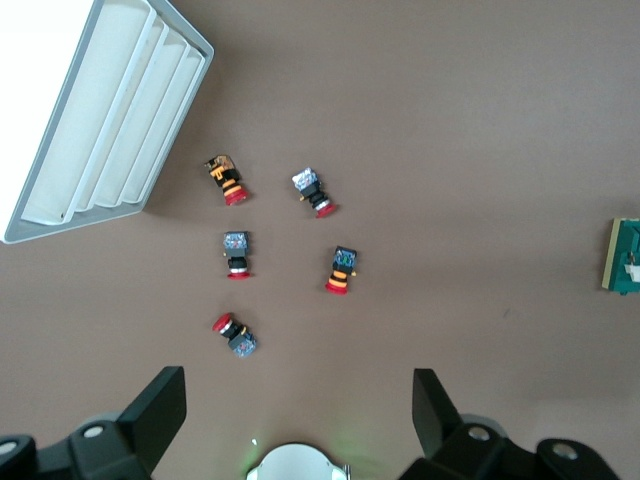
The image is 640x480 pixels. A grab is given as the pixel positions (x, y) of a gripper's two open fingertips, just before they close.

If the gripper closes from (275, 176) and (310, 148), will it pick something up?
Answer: No

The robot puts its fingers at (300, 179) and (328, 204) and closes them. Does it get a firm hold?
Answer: No

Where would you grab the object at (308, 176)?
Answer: [[299, 201], [327, 184]]

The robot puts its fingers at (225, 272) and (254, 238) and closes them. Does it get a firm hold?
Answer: Yes

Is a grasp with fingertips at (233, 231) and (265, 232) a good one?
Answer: No

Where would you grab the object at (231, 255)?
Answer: [[223, 254], [255, 254]]

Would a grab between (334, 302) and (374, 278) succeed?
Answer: No

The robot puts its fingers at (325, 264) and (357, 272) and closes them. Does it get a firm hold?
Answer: Yes

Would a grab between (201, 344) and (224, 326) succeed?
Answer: No

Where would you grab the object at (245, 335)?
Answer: [[226, 340], [249, 323]]

